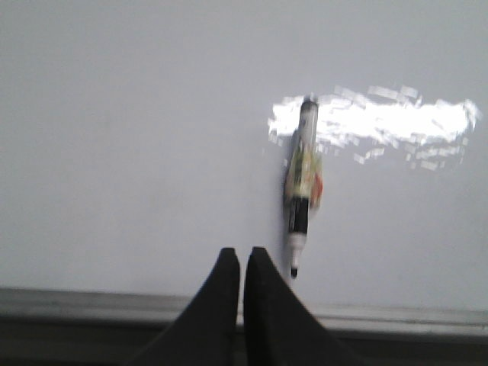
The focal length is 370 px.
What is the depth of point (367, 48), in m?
0.36
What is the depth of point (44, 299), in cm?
27.5
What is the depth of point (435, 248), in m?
0.30
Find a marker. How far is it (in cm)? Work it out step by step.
Position in the image: (303, 178)
Endpoints: (303, 101), (303, 247)
Size in pixels = 247 - 101 = 146 px
Physical size ~ 12.0 cm
Depth = focal length * physical size / size in pixels = 370 * 12.0 / 146 = 30.4 cm
